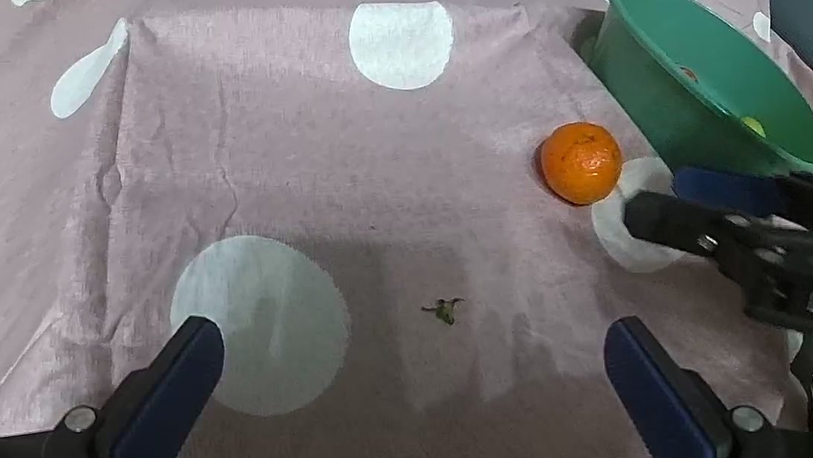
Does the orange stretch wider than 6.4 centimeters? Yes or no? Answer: No
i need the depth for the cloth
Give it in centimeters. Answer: 22.4 centimeters
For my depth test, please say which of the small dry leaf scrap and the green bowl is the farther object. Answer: The green bowl
